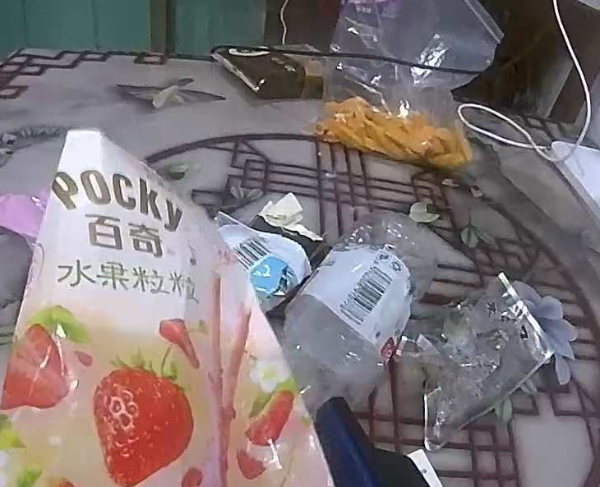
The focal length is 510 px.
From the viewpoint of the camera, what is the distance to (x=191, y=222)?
122mm

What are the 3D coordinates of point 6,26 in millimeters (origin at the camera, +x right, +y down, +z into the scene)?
(-1519, -1237, 2235)

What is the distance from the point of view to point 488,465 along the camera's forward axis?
25.8 centimetres

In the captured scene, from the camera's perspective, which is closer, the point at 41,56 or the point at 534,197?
the point at 534,197

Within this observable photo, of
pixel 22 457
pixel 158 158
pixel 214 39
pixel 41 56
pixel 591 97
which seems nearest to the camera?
pixel 22 457

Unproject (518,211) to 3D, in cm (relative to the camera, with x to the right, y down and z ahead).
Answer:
(22.2, -3.4, 47.6)

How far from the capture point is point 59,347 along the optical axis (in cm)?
8.5

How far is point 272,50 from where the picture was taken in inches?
24.32

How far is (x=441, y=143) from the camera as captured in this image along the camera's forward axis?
490 mm

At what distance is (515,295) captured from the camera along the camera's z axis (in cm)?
33.6

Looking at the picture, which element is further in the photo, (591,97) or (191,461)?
(591,97)

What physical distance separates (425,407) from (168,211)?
22.0cm

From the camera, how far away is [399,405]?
0.919 feet

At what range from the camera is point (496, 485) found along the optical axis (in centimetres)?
24.8

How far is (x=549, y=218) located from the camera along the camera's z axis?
48.1cm

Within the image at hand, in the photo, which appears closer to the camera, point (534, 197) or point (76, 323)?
point (76, 323)

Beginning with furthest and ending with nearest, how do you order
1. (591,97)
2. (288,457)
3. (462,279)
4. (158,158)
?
(591,97) → (158,158) → (462,279) → (288,457)

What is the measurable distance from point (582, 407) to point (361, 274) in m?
0.20

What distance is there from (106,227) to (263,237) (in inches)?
8.31

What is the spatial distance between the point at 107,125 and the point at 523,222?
0.43m

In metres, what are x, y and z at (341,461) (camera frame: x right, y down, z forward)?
(0.010, 0.042, 0.093)

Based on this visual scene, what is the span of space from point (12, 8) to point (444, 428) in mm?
2829

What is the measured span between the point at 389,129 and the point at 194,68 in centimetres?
28.9
